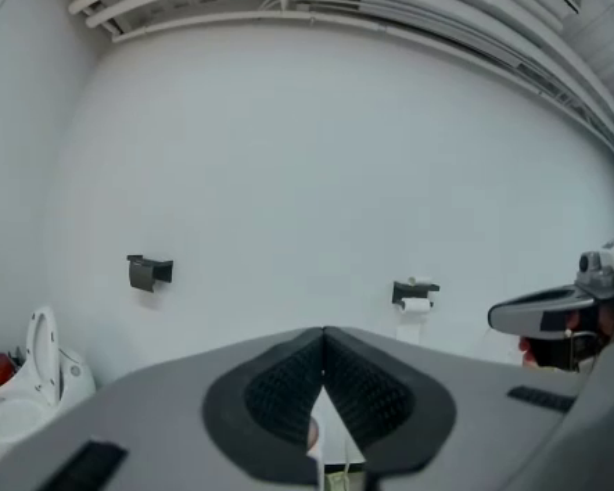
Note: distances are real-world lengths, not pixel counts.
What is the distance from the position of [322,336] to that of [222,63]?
1337mm

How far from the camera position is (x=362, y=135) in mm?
839

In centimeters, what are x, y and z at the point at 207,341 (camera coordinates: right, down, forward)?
(-42.8, 41.8, 82.7)

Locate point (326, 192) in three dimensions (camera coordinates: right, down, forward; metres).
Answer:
(0.079, -0.219, 0.835)

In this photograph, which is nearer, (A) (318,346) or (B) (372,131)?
(A) (318,346)

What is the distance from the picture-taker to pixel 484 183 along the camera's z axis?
0.837 m

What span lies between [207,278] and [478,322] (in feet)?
4.201

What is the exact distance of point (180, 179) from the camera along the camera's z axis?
0.834 meters

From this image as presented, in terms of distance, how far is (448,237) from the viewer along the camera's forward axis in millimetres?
835

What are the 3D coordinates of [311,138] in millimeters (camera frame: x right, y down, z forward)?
(15, -467, 839)

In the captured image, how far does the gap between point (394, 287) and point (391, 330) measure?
19.0cm

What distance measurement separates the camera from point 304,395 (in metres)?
0.093

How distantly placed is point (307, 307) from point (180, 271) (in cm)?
55.4

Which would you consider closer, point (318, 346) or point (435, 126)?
point (318, 346)

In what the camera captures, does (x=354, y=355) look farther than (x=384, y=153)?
No

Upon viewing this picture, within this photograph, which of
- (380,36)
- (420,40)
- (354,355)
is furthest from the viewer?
(380,36)

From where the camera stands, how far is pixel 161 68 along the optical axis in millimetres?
843

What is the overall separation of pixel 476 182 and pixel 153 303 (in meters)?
1.647

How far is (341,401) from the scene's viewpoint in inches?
3.67

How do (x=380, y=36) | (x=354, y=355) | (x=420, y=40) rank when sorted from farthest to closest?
(x=380, y=36) → (x=420, y=40) → (x=354, y=355)

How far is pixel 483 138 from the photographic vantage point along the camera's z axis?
840 millimetres

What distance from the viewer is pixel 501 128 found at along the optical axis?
84.1 centimetres

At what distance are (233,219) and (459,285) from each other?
1048 mm
